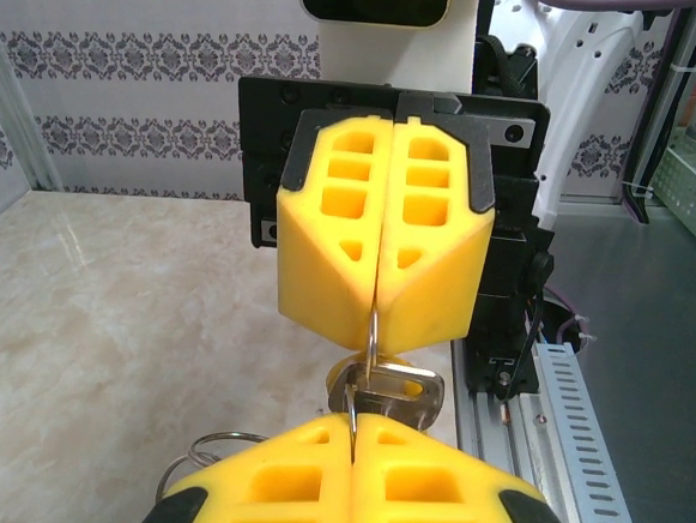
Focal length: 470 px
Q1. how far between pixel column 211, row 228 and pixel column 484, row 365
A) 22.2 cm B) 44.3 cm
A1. B

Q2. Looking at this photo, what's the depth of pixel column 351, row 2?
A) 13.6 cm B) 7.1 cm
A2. A

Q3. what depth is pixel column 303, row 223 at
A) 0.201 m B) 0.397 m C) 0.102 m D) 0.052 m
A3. C

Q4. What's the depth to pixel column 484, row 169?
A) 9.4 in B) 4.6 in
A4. B

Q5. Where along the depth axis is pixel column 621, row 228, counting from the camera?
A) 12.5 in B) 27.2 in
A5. B

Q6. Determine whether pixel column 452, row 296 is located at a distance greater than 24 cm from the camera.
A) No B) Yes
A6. A

